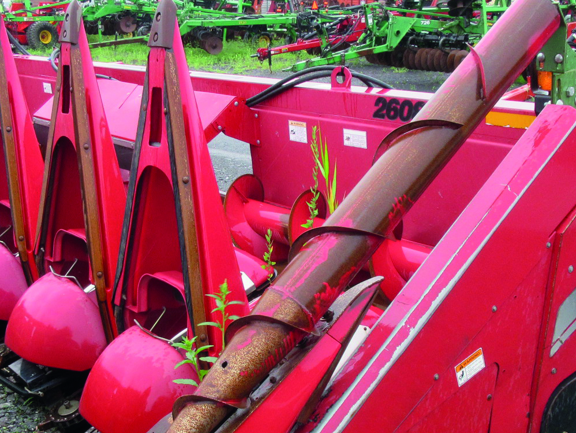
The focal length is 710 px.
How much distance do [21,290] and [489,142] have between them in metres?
2.12

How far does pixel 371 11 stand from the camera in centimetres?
1564

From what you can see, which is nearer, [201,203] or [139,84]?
[201,203]

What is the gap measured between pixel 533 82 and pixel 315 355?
1174 mm

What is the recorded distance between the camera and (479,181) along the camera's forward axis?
8.91 ft

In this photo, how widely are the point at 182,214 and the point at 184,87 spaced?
0.41 meters

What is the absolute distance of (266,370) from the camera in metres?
1.65

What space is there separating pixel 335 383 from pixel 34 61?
151 inches

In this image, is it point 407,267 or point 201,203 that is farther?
point 407,267

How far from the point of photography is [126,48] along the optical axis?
19.7 metres

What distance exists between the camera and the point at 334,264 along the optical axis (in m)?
1.73

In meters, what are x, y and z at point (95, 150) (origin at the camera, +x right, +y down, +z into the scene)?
(-0.70, -0.24, 2.59)

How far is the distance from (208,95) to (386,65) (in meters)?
13.8

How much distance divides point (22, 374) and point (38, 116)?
80.3 inches

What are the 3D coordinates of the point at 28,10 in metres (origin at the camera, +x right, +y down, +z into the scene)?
(-7.50, -5.92, 20.69)

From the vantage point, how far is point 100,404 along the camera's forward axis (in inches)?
86.5

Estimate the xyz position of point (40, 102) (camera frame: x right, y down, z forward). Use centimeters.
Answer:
(-166, -76, 477)

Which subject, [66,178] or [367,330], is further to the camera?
[66,178]

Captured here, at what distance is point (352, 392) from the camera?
5.76 ft

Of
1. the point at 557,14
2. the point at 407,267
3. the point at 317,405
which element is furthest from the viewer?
the point at 407,267

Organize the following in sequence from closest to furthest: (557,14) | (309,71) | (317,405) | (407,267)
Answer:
(317,405)
(557,14)
(407,267)
(309,71)

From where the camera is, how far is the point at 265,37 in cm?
1981

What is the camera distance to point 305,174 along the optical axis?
3481mm
